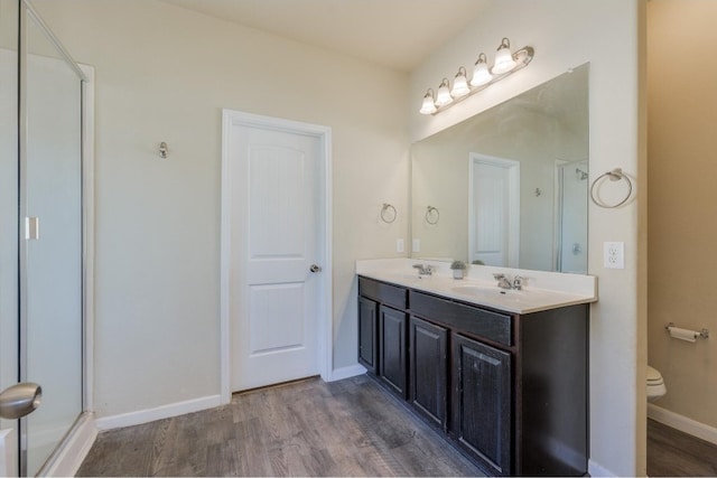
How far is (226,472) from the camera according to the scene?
1.59 meters

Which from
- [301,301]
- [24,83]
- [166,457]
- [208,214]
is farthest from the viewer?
[301,301]

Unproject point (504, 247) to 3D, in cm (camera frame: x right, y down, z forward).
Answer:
(95, 6, 210)

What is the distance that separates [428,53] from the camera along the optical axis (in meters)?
2.63

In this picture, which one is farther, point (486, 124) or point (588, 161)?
point (486, 124)

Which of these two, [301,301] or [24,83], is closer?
[24,83]

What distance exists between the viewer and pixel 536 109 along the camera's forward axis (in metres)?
1.90

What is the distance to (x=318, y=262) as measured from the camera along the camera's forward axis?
264cm

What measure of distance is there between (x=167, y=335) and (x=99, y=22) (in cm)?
194

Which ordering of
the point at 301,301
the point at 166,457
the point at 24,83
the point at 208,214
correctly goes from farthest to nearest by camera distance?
the point at 301,301
the point at 208,214
the point at 166,457
the point at 24,83

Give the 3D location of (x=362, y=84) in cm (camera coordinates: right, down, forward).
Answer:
(3, -131, 274)

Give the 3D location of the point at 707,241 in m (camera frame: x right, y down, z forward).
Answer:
(1.96, 0.01, 1.81)

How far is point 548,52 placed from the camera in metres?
1.78

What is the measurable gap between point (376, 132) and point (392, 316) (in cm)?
157

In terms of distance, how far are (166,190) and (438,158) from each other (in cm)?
202

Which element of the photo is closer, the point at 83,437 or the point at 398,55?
the point at 83,437

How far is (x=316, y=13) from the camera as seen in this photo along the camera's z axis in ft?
7.13

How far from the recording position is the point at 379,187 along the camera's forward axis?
280 centimetres

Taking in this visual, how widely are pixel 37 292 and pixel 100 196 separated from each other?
628 mm

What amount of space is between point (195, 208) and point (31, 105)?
2.91 ft

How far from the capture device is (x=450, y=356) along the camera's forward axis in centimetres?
172

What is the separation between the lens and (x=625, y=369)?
144cm

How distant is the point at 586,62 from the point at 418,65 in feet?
4.88
